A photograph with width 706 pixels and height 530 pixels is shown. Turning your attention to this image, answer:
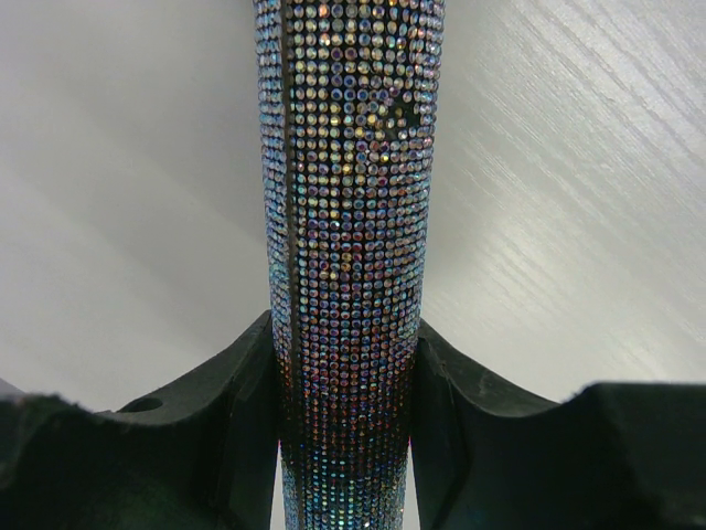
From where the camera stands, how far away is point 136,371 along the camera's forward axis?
8.81 inches

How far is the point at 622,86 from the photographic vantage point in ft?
0.381

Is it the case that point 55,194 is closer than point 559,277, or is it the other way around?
point 559,277

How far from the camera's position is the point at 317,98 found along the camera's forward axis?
7.6 cm

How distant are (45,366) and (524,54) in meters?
0.272

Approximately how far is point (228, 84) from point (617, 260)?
5.46 inches

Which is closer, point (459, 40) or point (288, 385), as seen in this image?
point (288, 385)

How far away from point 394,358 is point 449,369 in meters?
0.013

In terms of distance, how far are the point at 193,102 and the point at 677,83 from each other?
0.141m

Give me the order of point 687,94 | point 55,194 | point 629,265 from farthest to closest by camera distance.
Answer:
point 55,194 → point 629,265 → point 687,94

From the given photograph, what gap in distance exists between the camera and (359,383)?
0.096m

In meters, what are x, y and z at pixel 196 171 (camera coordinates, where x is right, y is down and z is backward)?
(-0.056, -0.034, -0.155)

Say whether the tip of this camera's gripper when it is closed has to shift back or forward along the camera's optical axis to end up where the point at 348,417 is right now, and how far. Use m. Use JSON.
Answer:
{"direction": "back", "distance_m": 0.052}

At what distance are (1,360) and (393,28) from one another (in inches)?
11.06

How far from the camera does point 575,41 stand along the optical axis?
113 millimetres

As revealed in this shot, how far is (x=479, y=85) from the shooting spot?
0.123m

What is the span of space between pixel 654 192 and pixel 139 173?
0.173 metres

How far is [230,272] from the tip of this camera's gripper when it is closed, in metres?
0.057

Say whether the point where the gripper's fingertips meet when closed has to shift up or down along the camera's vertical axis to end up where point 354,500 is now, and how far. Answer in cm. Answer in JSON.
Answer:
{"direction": "down", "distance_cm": 3.9}

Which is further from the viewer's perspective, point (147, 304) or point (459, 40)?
point (147, 304)

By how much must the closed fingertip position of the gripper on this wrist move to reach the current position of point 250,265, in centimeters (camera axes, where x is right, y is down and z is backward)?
(-3.8, -1.9, -2.3)

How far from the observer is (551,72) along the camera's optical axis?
0.118 m

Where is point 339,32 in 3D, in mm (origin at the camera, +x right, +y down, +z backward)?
(-2, -40, -73)

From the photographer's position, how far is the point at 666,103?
116 mm

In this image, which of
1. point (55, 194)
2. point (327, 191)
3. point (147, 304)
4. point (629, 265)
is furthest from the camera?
point (147, 304)

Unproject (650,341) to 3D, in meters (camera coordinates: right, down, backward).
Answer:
(0.109, 0.027, -0.157)

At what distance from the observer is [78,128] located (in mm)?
154
